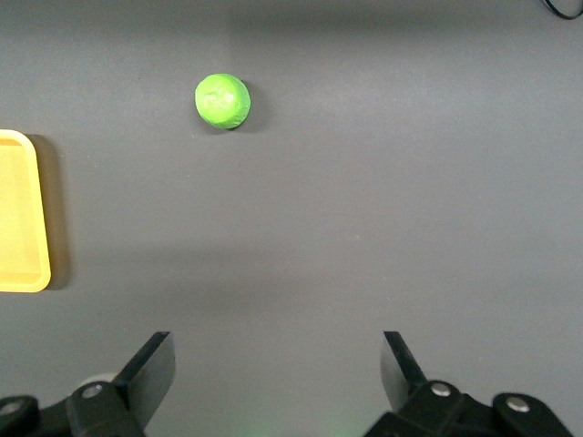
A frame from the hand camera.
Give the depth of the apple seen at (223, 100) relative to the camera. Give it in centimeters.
47.1
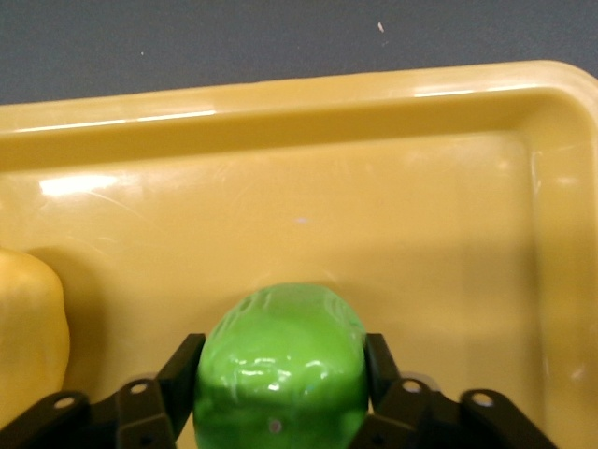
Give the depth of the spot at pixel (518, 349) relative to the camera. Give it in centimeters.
18.3
